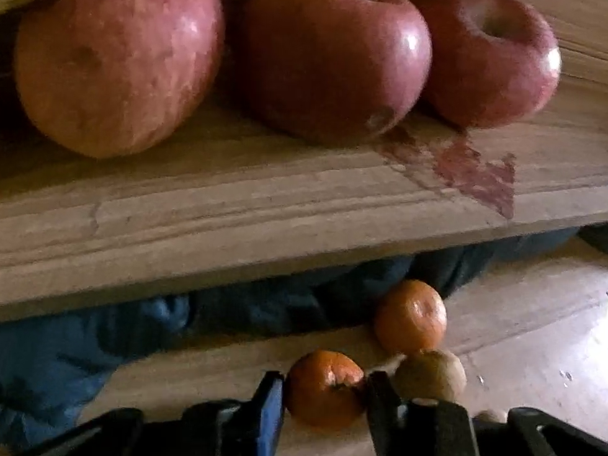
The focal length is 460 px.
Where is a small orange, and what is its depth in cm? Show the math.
Location: (412, 319)
Endpoints: (410, 280), (410, 354)
Apparent size = 354 - 280 = 74 px
Actual size ≈ 3.1 cm
Distance from the camera = focal length * actual size / apparent size = 460 * 3.1 / 74 = 19.3 cm
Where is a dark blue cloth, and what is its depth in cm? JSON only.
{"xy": [15, 383], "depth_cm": 12.7}
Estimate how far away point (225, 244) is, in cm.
13.0
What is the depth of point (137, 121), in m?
0.110
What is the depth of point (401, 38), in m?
0.125
